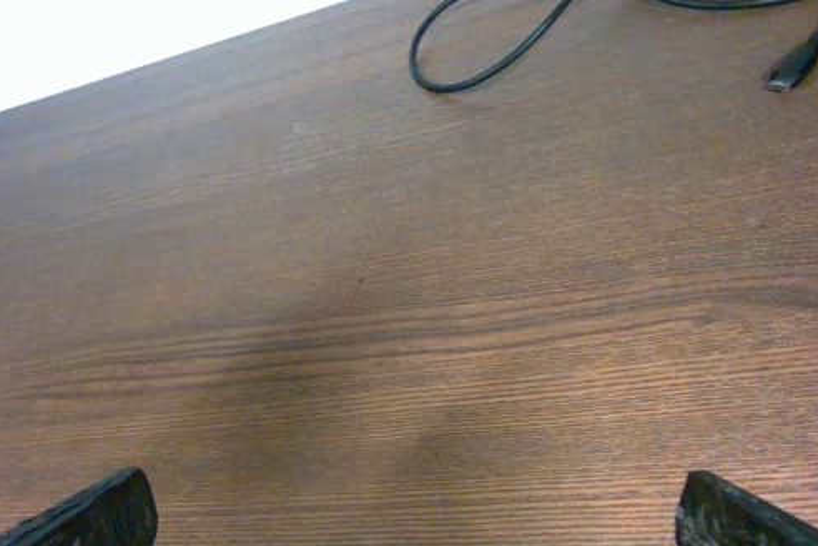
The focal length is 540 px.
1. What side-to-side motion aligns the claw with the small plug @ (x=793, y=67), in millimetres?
It comes to 211 millimetres right.
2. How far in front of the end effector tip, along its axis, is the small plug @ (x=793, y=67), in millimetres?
Approx. 259 millimetres.
